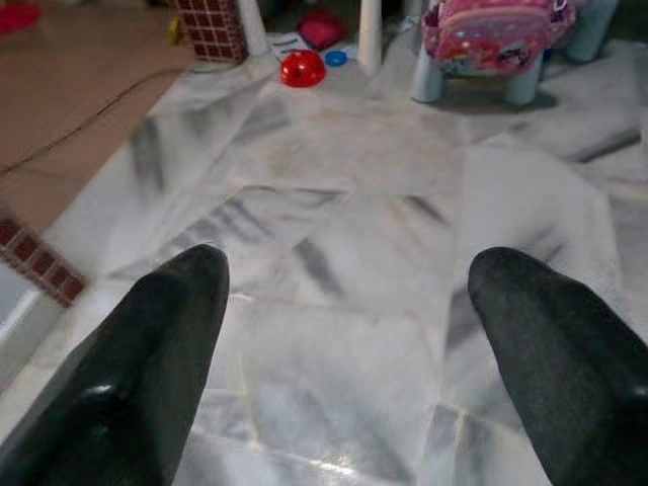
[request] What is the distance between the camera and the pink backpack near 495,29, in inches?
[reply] 34.6 inches
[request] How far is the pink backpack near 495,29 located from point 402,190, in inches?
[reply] 15.4 inches
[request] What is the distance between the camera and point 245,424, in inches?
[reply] 28.7 inches
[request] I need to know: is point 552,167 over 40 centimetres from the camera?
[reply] Yes
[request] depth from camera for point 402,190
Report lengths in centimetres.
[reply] 100.2 centimetres
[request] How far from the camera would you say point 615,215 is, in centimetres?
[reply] 91.0 centimetres
